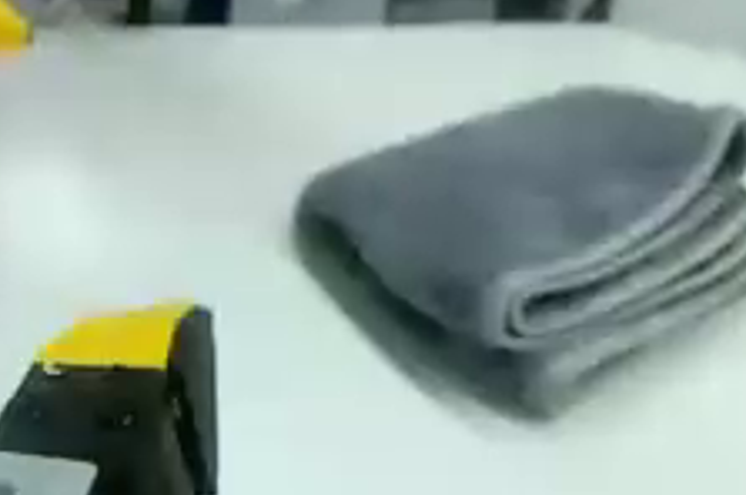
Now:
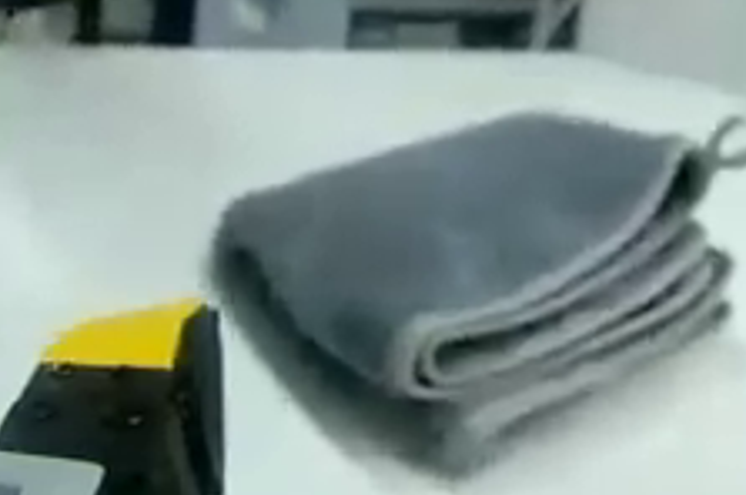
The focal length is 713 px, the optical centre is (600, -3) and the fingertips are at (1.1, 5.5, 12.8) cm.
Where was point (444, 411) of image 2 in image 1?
[528, 360]
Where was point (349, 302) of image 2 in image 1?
[437, 263]
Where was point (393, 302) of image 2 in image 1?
[479, 261]
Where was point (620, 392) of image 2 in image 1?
[682, 344]
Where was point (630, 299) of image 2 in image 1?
[689, 258]
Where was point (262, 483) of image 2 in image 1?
[343, 436]
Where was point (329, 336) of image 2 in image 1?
[419, 294]
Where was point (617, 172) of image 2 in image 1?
[673, 140]
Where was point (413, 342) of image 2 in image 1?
[502, 297]
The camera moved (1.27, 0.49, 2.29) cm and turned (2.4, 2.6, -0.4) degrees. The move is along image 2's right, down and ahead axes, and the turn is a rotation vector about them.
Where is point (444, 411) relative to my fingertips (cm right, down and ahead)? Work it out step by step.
In image 1: (528, 360)
Lens distortion: too large to triangulate
Depth ≈ 18.7 cm
Right of the camera ≈ -4.8 cm
Down from the camera ≈ 12.7 cm
From the fingertips = (right, down, depth) - fingertips = (-4.8, 12.7, 18.7) - (1.1, 5.5, 12.8) = (-5.9, 7.2, 5.9) cm
Would closing now pinch that exact spot? no
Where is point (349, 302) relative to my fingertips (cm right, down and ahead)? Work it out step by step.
In image 1: (437, 263)
Lens distortion: too large to triangulate
Depth ≈ 20.8 cm
Right of the camera ≈ -8.2 cm
Down from the camera ≈ 10.0 cm
From the fingertips = (right, down, depth) - fingertips = (-8.2, 10.0, 20.8) - (1.1, 5.5, 12.8) = (-9.3, 4.5, 8.0) cm
Would closing now pinch that exact spot? no
